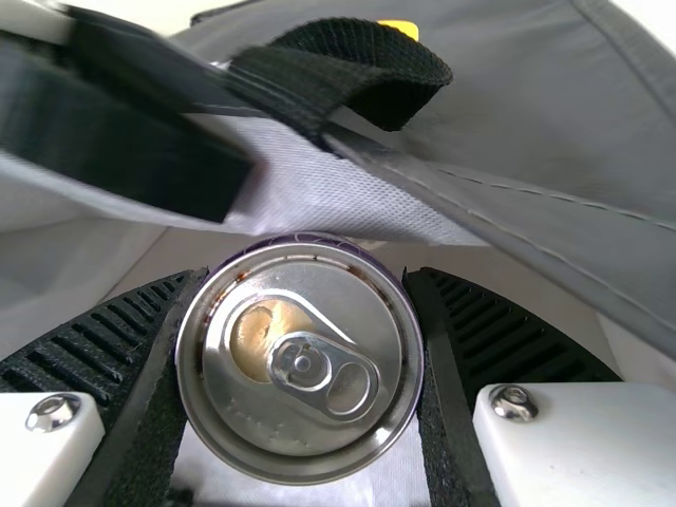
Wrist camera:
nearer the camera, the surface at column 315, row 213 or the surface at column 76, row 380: The surface at column 76, row 380.
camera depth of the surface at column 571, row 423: 2.4 inches.
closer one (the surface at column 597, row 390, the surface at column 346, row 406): The surface at column 597, row 390.
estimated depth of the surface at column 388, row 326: 3.7 inches.
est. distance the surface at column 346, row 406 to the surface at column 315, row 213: 2.4 inches.
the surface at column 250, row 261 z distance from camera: 3.7 inches.
